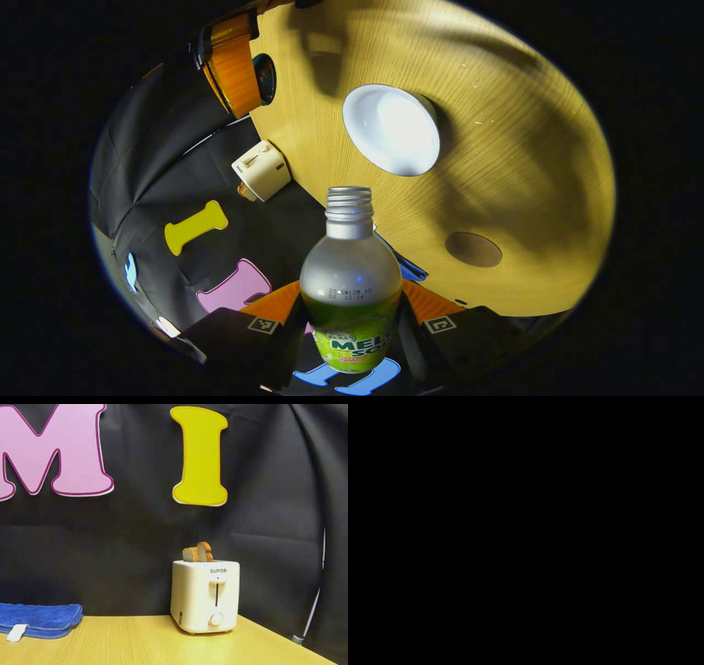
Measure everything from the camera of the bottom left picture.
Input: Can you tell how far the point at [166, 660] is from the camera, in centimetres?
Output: The camera is 38.8 cm from the point at [166, 660].
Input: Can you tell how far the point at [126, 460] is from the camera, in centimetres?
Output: The camera is 62.3 cm from the point at [126, 460].
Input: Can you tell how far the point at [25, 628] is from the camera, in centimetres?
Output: The camera is 43.5 cm from the point at [25, 628].
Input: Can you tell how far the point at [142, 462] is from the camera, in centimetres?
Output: The camera is 63.6 cm from the point at [142, 462].
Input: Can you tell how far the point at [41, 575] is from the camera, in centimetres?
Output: The camera is 59.3 cm from the point at [41, 575].
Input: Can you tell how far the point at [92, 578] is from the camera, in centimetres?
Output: The camera is 63.7 cm from the point at [92, 578].
